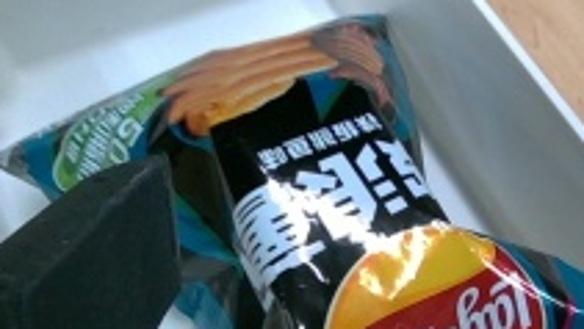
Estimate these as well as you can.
i need the depth for the blue-and-black foil crisp bag at (388, 277)
[1] 10.9 inches
[2] 5.4 inches
[2] 5.4 inches
Between the spot at (253, 131) and the spot at (29, 147), what's closest to the camera?
[1] the spot at (253, 131)
[2] the spot at (29, 147)
[1] the spot at (253, 131)
What is the distance between the camera and the spot at (499, 299)?
[1] 24.0 inches
[2] 5.6 inches
[3] 49.9 inches
[4] 11.6 inches
[2] 5.6 inches
